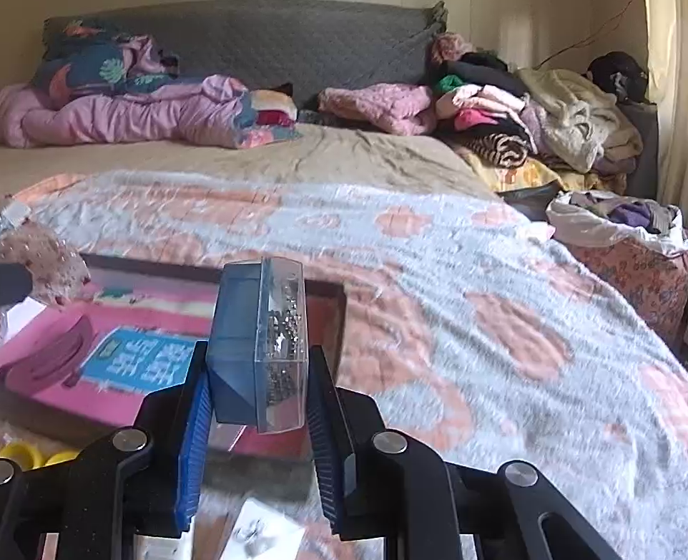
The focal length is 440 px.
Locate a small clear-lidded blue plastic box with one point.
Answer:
[259,344]

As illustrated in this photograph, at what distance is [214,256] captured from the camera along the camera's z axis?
533mm

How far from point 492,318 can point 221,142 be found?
103.7 cm

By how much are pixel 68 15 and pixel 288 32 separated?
1.363 meters

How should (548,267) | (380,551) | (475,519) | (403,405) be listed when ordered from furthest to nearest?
1. (548,267)
2. (403,405)
3. (380,551)
4. (475,519)

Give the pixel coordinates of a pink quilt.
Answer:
(134,115)

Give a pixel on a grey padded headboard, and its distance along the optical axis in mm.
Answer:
[262, 36], 1862 mm

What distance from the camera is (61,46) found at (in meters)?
1.395

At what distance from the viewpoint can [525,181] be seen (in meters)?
1.507

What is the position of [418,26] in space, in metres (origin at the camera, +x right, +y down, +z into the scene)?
(0.412, -1.205, 1.873)

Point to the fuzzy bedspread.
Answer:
[476,323]

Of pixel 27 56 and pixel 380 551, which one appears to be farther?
pixel 27 56

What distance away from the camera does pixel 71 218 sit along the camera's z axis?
60.9 cm

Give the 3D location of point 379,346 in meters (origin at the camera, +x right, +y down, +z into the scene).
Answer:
(0.032, 0.059, 0.389)

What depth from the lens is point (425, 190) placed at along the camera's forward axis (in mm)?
930

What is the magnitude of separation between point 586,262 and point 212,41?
188.7 cm

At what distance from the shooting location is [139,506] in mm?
64

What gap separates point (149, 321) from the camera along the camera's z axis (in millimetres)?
386

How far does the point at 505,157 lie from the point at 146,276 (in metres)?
1.413

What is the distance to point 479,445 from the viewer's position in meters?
0.289

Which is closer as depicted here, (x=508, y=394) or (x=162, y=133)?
(x=508, y=394)
